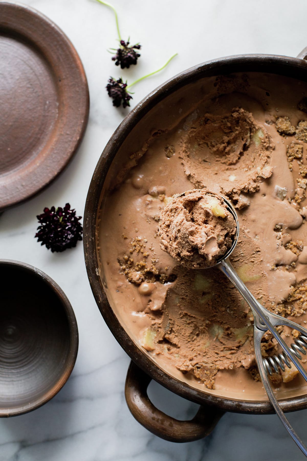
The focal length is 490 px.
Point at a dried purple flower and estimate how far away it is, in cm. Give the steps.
Location: (59, 228)
Edges: (35, 237), (80, 218)
Size in pixels = √((80 - 35)² + (237 - 218)²) = 49 px
Real size ≈ 3.7 cm
Distance from the camera = focal length × real size / size in pixels = 490 × 3.7 / 49 = 37.0 cm
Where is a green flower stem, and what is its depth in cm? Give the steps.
Location: (151, 73)
Edges: (125, 87), (176, 55)
Size in pixels = √((176 - 125)² + (87 - 55)²) = 60 px
Real size ≈ 4.6 cm
Distance from the camera = focal length × real size / size in pixels = 490 × 4.6 / 60 = 37.6 cm
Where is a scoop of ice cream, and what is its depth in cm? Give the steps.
Location: (196, 228)
Edges: (194, 268), (199, 189)
Size in pixels = √((199 - 194)² + (268 - 189)²) = 79 px
Real size ≈ 5.0 cm
Distance from the camera = focal length × real size / size in pixels = 490 × 5.0 / 79 = 31.0 cm
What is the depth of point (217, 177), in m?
0.34
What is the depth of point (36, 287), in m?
0.37
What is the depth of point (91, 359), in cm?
37.2
